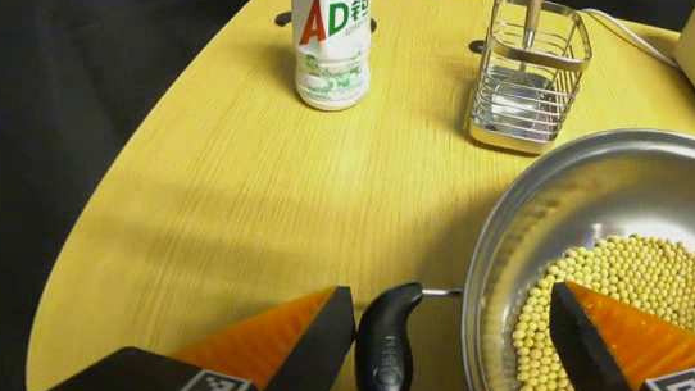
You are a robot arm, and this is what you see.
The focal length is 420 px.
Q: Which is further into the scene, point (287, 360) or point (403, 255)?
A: point (403, 255)
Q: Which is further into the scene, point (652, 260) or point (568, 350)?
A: point (652, 260)
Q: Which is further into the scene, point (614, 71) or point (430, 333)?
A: point (614, 71)
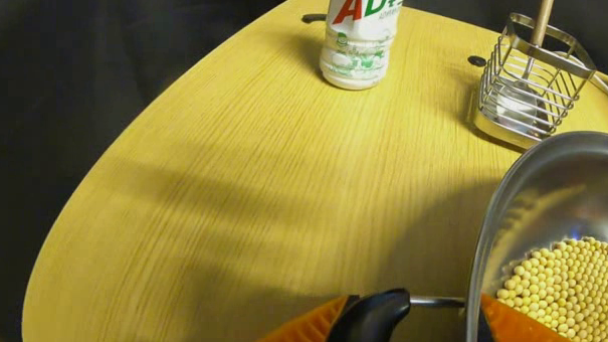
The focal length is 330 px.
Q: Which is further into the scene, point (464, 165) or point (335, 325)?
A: point (464, 165)
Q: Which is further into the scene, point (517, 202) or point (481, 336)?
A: point (517, 202)
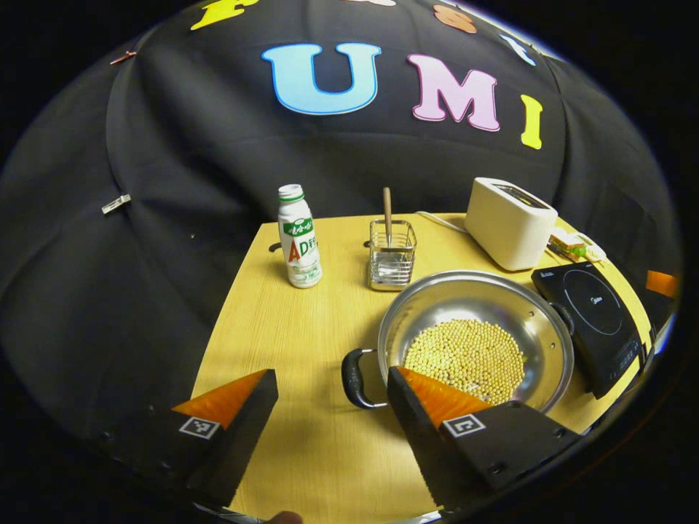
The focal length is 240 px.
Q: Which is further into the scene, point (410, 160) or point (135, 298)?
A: point (410, 160)
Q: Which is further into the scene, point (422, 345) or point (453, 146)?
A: point (453, 146)
